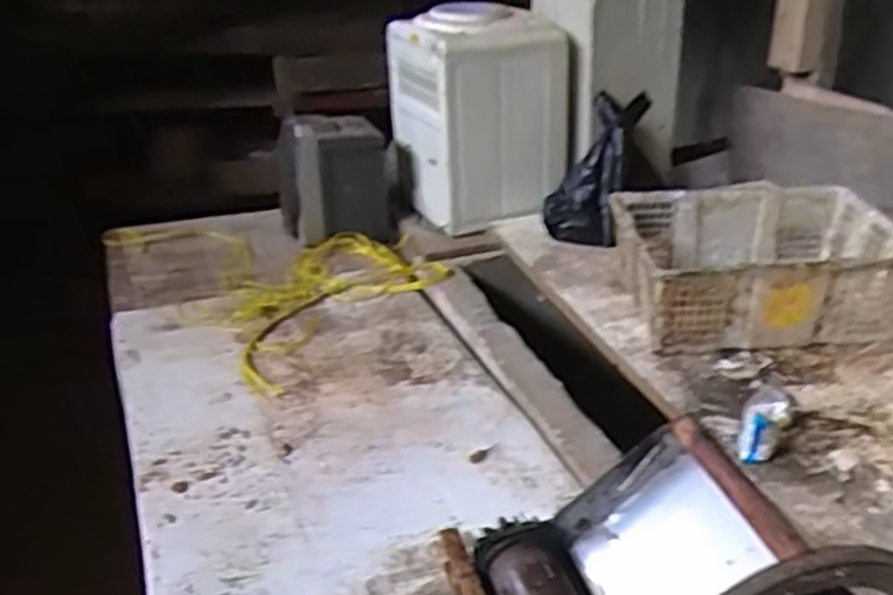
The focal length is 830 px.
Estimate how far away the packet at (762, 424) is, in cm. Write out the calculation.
Edge pixels: (782, 388), (742, 462)
True size ≈ 11.7 cm
Size in the image = √((782 - 742)² + (462 - 388)²) = 84 px
Distance = focal length × true size / size in the image = 830 × 11.7 / 84 = 115.6 cm
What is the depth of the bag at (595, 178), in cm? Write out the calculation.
Edge pixels: (645, 91), (571, 243)
True size ≈ 35.4 cm
Size in the image = √((645 - 571)² + (243 - 91)²) = 169 px
Distance = focal length × true size / size in the image = 830 × 35.4 / 169 = 173.9 cm
